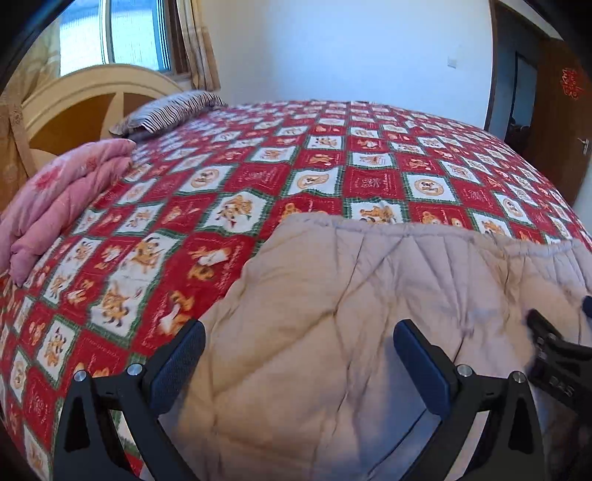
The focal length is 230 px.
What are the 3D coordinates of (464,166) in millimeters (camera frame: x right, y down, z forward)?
(380, -202, 389)

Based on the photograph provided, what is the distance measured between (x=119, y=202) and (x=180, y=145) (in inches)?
12.32

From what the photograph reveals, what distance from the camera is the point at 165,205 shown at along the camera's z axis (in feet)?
1.080

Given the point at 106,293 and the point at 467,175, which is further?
the point at 467,175

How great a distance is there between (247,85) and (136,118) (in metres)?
1.306

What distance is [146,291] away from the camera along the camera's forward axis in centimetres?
20.4

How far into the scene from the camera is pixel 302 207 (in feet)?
0.983

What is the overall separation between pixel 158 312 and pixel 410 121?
942mm

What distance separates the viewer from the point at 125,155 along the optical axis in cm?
49.3

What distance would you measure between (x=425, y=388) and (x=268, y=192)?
31.0 cm

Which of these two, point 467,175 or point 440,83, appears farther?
point 440,83

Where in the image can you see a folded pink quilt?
(55,192)

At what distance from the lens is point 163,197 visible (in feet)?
1.142

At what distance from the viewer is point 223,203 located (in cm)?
31.2

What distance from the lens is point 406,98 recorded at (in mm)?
1462

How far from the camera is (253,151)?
1.435ft

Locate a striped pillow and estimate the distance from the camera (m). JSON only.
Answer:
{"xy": [170, 110], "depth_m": 0.790}

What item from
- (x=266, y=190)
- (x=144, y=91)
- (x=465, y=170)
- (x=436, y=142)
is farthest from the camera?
(x=144, y=91)

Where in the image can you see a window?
[125, 33]

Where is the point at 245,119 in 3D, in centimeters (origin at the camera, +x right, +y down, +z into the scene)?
(-20.1, -50.8, 73.3)
